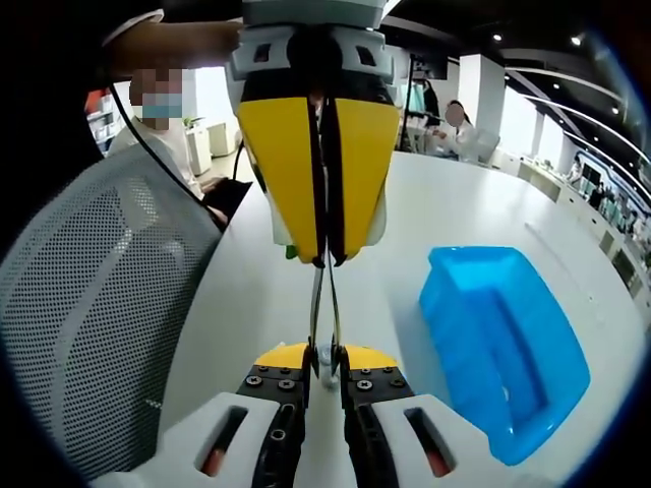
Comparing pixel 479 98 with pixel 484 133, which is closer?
pixel 484 133

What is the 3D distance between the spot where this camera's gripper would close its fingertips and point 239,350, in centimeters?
7.2

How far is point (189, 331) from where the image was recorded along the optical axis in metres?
0.142

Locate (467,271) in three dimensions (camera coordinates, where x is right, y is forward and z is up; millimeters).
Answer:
(126, 165, -21)

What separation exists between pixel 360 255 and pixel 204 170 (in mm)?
3414

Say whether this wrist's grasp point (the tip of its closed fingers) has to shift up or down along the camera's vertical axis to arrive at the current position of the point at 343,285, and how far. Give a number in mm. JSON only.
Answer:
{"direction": "up", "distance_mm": 28}

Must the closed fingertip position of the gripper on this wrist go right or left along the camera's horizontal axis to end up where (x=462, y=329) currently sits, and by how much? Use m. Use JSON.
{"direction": "right", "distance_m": 0.081}

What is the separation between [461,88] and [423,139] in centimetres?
242.6

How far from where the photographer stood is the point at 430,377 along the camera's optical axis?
0.398 feet

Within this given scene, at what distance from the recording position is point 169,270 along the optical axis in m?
0.175

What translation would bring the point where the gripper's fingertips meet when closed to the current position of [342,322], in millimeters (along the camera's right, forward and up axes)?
(7, 37, 3)

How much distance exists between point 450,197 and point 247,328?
1.348 ft

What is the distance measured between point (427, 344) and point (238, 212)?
291 mm

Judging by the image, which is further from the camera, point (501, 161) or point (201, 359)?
point (501, 161)

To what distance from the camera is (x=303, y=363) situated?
83 millimetres

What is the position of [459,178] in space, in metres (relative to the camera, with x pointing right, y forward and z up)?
(0.363, 0.495, 0.194)

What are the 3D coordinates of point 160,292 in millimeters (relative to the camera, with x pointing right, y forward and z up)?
(-162, 157, -42)

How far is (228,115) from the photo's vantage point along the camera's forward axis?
3.272m

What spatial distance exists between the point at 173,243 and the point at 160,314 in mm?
77

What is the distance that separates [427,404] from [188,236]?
0.842ft

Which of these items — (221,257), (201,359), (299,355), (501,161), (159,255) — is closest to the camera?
(299,355)

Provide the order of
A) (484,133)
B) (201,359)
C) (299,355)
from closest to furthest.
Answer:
1. (299,355)
2. (201,359)
3. (484,133)

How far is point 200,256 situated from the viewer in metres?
0.220

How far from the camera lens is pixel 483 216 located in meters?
0.323

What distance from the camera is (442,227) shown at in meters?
0.281

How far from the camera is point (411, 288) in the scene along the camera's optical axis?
0.191 meters

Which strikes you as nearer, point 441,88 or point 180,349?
point 180,349
